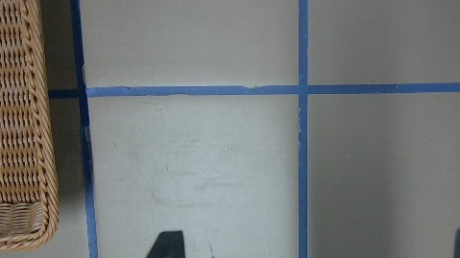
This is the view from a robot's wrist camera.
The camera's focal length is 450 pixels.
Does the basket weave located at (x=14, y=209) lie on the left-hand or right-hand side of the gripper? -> Left
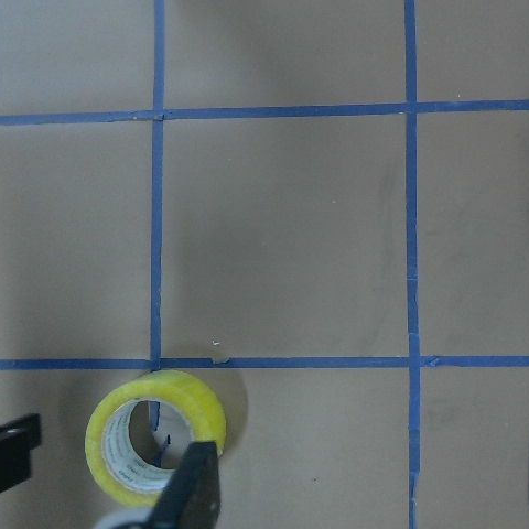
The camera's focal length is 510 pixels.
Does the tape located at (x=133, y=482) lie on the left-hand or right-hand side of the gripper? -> Left
